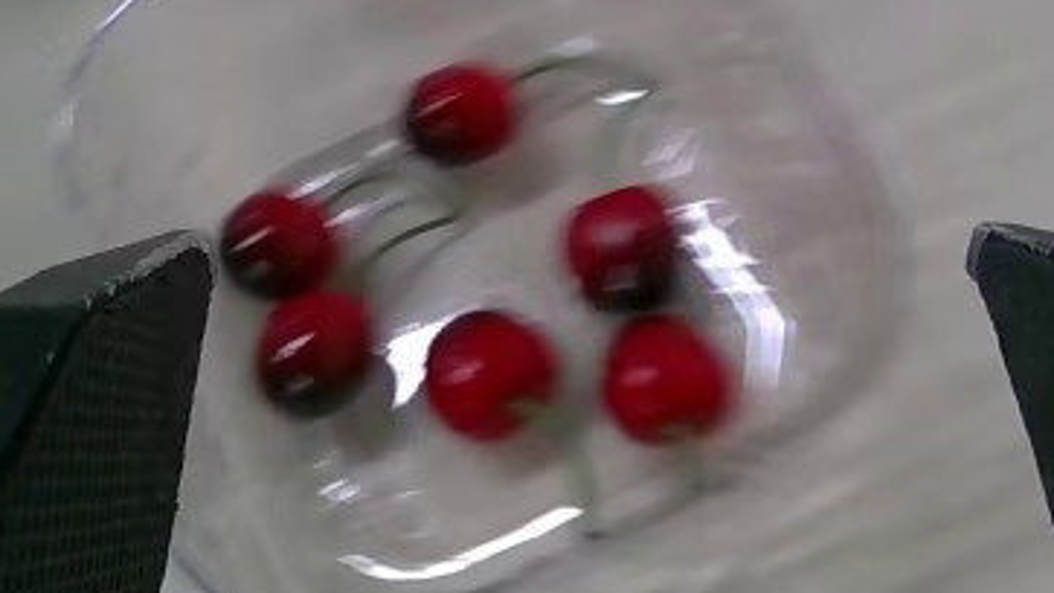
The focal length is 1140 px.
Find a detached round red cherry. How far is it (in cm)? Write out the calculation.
Pixel: (463, 111)
Edge pixels: (405, 114), (515, 114)
Apparent span = 515 - 405 = 110 px
True span ~ 2.9 cm
Distance from the camera = focal length * true span / apparent span = 1140 * 2.9 / 110 = 30.1 cm
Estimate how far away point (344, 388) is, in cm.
26.7
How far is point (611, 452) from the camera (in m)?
0.27
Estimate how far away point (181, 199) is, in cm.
32.1
